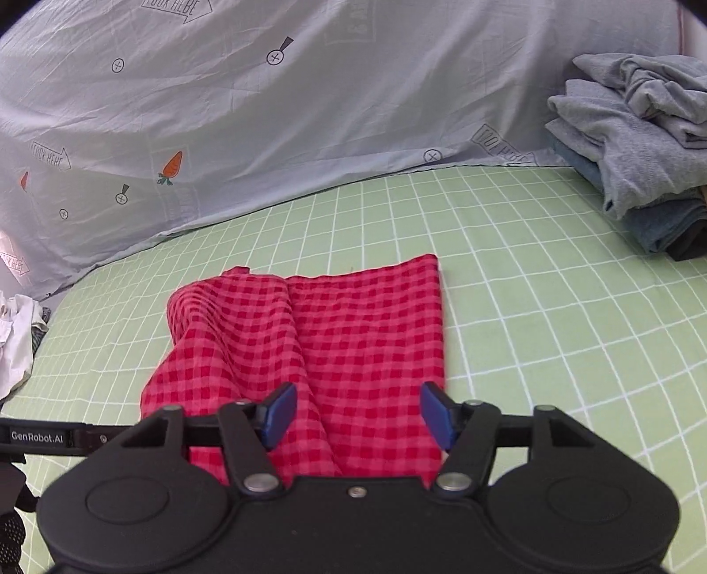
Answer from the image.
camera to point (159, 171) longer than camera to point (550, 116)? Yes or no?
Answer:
yes
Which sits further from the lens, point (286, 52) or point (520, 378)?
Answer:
point (286, 52)
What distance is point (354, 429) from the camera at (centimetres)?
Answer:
21.4 cm
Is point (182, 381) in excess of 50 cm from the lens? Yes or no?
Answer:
no
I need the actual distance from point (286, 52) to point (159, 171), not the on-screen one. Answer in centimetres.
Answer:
31.7 cm
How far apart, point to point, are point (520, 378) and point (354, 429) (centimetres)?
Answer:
12.5 cm
